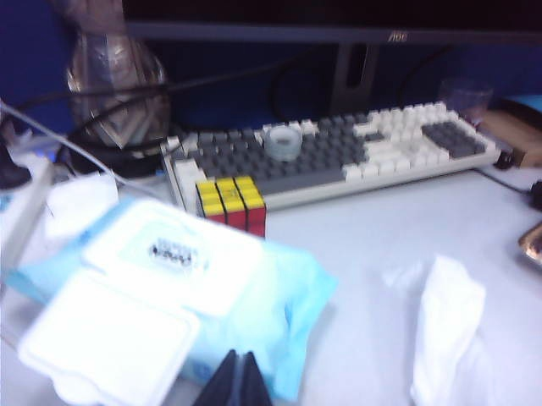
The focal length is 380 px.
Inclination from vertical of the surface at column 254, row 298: 73°
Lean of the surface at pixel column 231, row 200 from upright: 90°
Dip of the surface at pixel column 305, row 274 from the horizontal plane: 45°
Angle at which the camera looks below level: 33°
